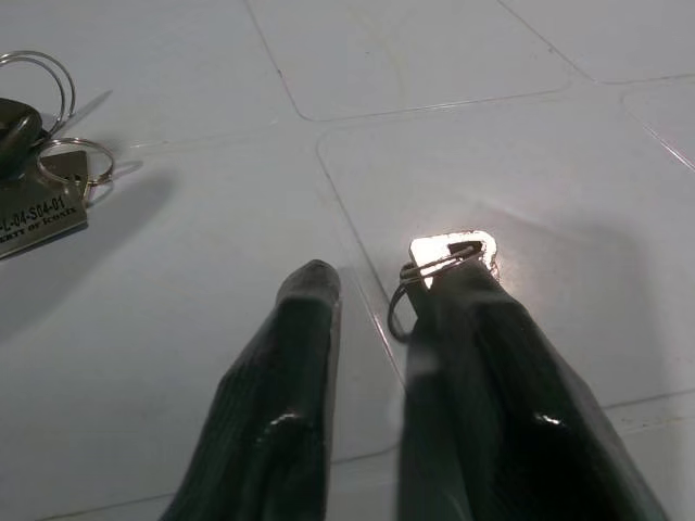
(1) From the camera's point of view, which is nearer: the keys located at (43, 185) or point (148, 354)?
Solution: point (148, 354)
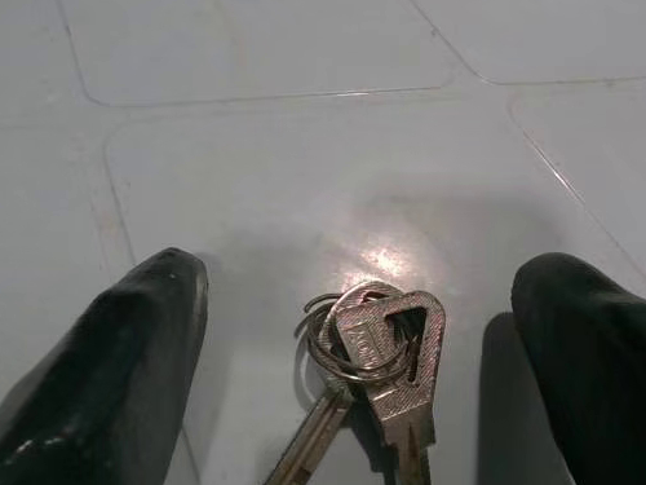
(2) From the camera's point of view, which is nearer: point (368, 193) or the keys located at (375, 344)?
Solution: the keys located at (375, 344)
